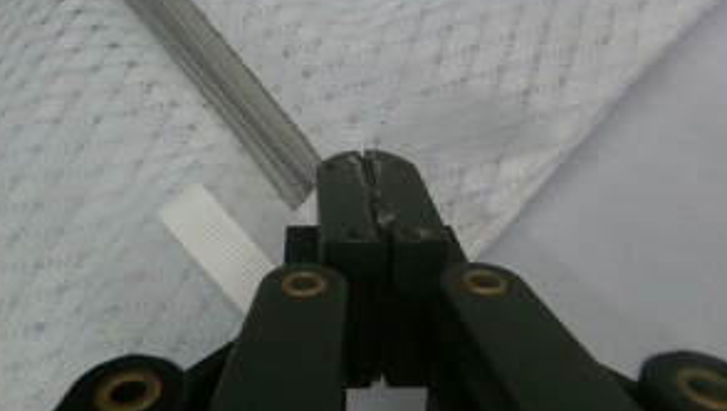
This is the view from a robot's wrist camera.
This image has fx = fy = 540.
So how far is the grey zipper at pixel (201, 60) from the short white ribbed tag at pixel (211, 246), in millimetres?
54
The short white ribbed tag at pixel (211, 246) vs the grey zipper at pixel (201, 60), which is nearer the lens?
short white ribbed tag
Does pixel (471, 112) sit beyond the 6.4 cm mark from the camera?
Yep
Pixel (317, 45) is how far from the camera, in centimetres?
12.9
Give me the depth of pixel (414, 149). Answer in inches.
4.3
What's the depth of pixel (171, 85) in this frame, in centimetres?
12.9
